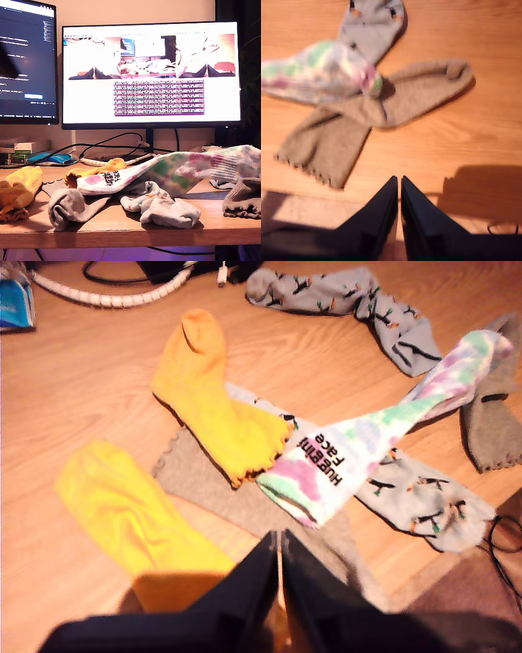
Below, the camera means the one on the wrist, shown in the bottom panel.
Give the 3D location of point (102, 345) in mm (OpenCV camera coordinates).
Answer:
(-181, -127, 408)

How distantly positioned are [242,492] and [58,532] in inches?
5.90

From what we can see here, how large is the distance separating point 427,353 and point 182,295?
1.003ft

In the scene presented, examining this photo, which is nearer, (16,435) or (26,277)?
(16,435)

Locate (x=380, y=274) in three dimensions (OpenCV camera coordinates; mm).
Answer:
(163, -268, 533)

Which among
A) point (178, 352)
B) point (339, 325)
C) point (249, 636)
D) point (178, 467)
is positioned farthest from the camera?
point (339, 325)

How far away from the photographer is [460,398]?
344 mm

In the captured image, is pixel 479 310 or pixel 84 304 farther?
pixel 479 310

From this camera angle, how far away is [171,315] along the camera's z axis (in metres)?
0.446

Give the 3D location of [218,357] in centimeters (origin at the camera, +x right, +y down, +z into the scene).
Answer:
(-5.4, -11.5, 41.1)

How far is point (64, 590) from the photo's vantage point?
27.4 cm

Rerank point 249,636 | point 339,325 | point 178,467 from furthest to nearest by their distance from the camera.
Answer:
point 339,325, point 178,467, point 249,636

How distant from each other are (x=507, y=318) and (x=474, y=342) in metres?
0.137

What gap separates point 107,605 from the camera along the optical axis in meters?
0.271

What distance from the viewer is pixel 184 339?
42.5 centimetres

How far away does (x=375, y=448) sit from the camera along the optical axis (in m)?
0.313

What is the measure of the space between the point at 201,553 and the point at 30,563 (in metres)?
0.132

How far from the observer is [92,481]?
0.295 meters

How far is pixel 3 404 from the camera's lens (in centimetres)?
35.4

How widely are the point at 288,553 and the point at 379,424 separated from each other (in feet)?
0.762

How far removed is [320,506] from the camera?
300 mm

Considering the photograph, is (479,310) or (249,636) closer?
(249,636)

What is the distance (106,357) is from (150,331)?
0.062 meters
